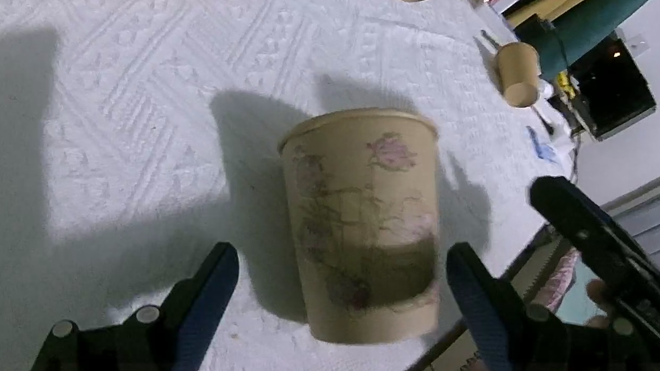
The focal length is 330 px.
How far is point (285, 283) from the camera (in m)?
0.14
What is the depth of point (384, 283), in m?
0.11
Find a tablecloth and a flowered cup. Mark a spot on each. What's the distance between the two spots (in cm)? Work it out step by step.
Tablecloth: at (78, 116), depth: about 10.9 cm
Flowered cup: at (363, 222), depth: about 10.9 cm
Difference in the image plane: about 12.9 cm
Depth difference = 10.9 - 10.9 = 0.0 cm
Total distance = sqrt(difference in the image plane^2 + depth difference^2) = sqrt(12.9^2 + 0.0^2) = 12.9 cm
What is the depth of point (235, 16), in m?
0.19
